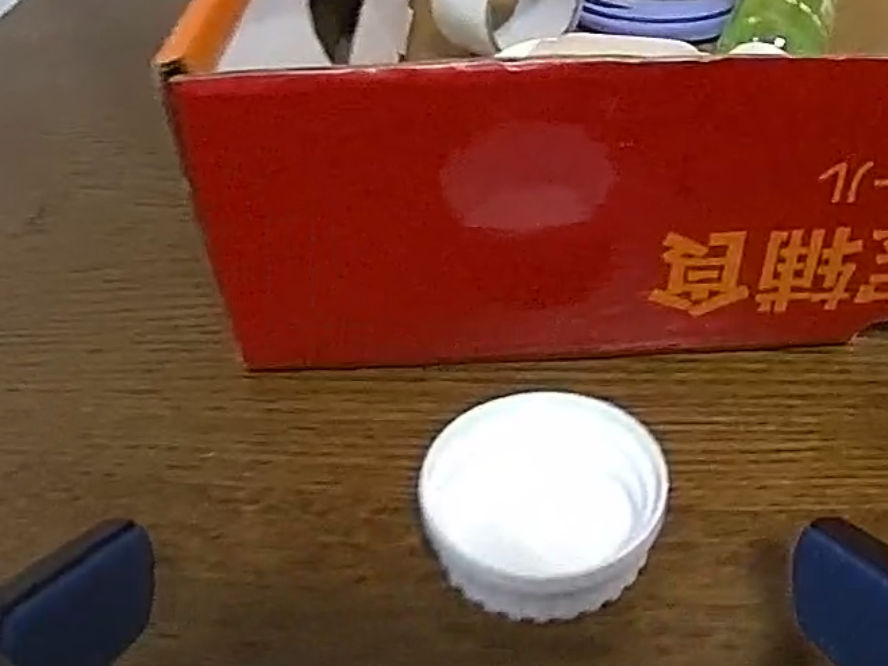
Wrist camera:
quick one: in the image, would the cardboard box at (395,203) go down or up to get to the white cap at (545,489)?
down
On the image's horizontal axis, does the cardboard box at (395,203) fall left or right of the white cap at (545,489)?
left
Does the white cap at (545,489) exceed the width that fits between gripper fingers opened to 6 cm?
no
